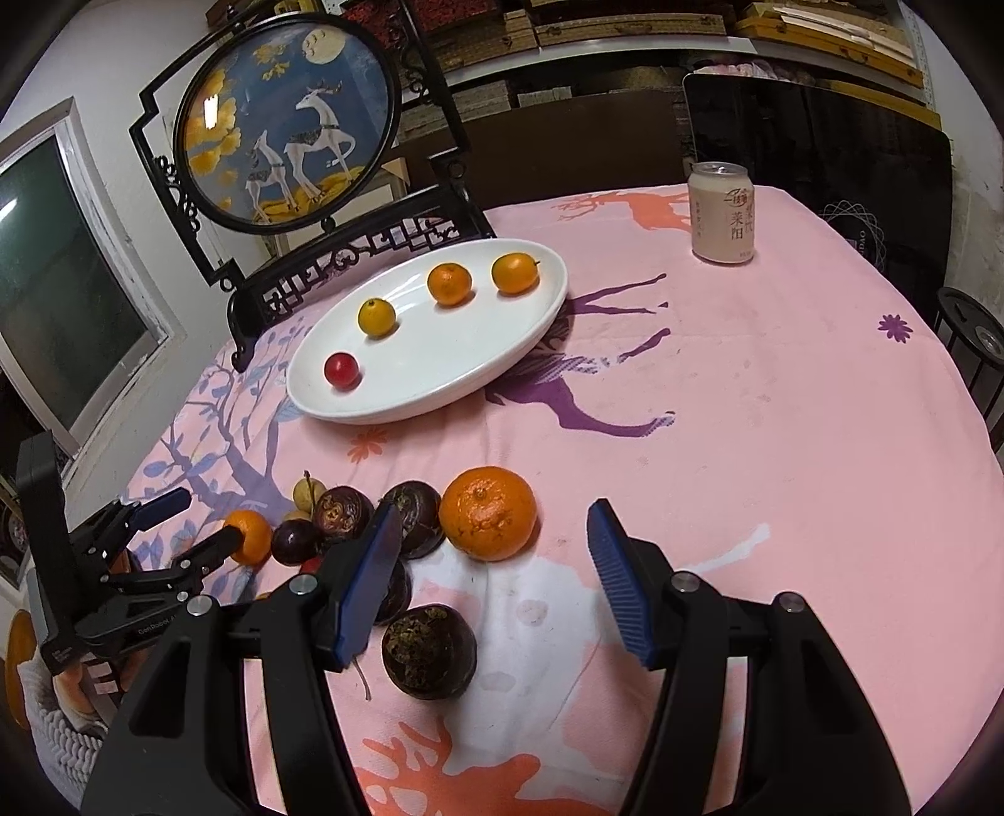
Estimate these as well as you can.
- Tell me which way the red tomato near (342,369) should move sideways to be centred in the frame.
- Right
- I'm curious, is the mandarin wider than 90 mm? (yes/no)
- No
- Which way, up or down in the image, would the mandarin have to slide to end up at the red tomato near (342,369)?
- Up
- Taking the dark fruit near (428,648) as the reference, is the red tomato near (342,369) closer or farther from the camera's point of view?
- Farther
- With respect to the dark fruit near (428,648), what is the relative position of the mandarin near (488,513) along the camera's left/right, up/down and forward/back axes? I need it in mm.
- Right by 24 mm, then up by 52 mm, then forward by 30 mm
